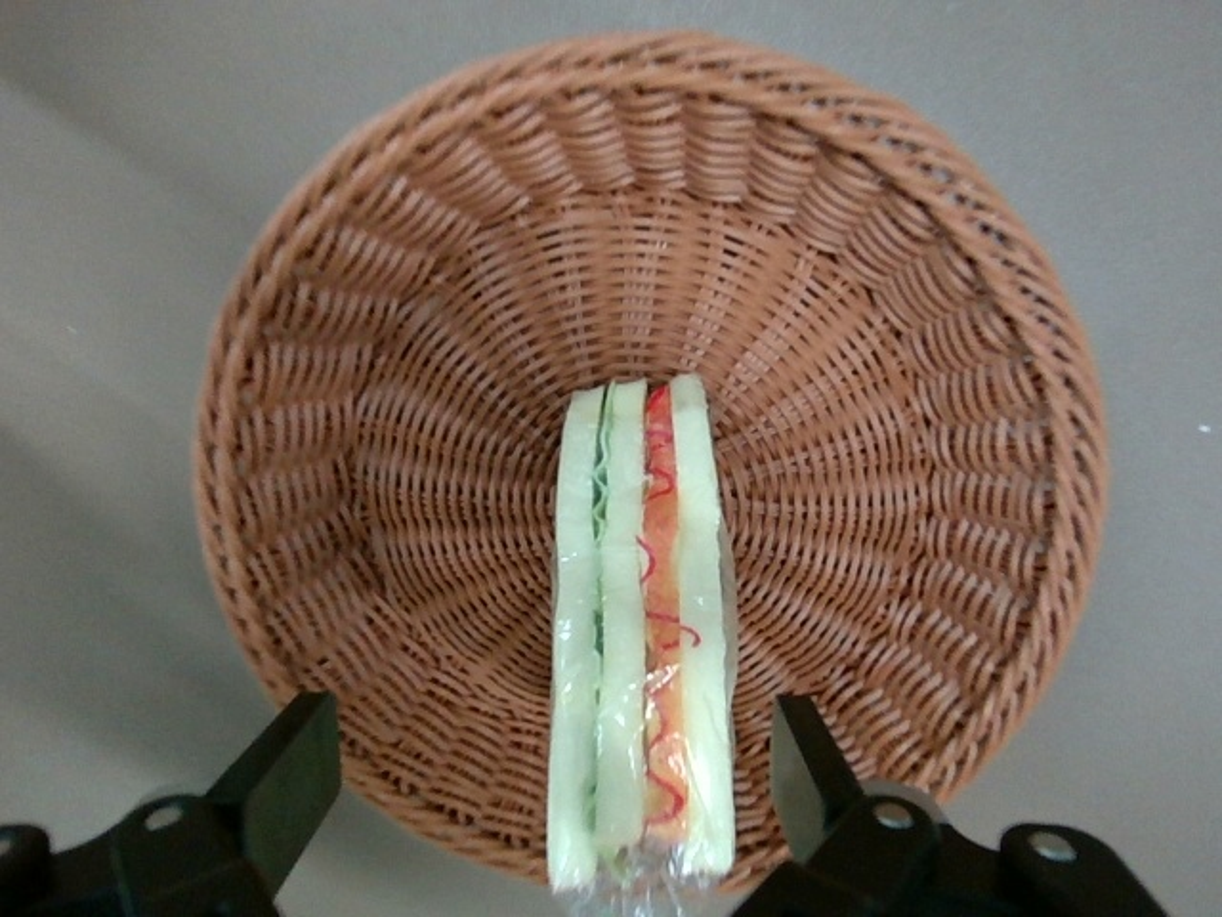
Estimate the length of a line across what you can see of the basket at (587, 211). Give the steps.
Real size ≈ 28.8 cm
Edges: (239, 639), (1055, 278)
Size in the image = √((1055 - 239)² + (639 - 278)²) = 892 px
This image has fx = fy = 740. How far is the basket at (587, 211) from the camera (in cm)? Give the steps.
Depth = focal length · real size / size in the image = 740 · 28.8 / 892 = 23.9 cm
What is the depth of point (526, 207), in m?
0.252
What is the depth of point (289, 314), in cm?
23.8
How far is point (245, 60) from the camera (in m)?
0.257
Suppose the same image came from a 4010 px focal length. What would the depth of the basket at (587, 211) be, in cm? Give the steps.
Depth = focal length · real size / size in the image = 4010 · 28.8 / 892 = 129.5 cm
